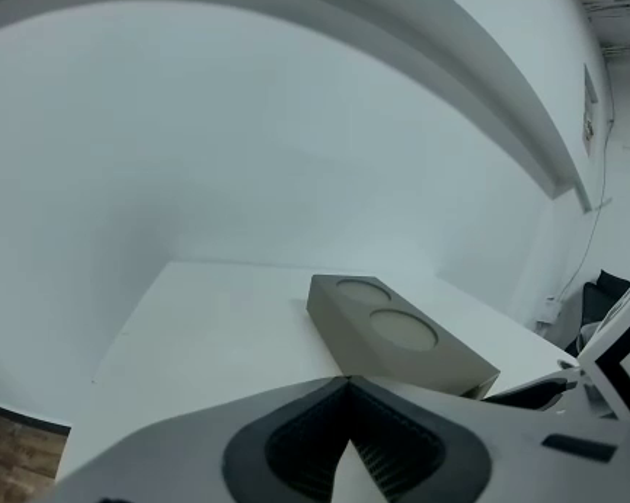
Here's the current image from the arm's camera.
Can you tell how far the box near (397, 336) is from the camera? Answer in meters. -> 0.203 meters
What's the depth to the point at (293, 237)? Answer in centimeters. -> 52.3 centimeters
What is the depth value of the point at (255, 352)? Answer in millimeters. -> 241 millimeters
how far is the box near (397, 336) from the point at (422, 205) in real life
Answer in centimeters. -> 52.1 centimeters
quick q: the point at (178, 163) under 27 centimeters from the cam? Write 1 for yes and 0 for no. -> 0
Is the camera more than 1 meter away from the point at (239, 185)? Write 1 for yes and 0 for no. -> 0
